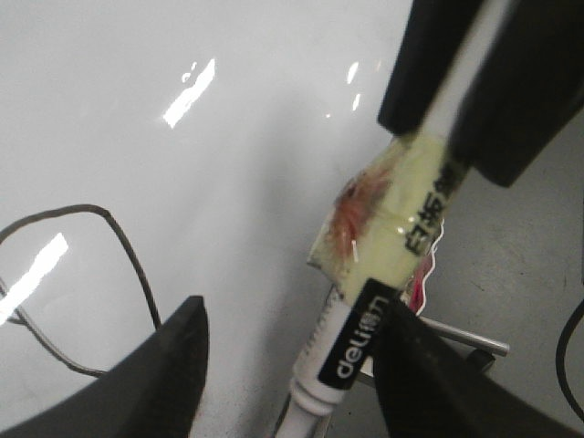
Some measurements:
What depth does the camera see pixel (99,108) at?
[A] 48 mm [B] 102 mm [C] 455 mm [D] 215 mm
D

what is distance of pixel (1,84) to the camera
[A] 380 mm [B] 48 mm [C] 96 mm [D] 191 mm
D

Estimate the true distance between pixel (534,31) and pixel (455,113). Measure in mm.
19 mm.

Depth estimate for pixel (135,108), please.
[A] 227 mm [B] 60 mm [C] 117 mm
A

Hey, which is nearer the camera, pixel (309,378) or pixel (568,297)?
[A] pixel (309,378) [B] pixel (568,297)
A

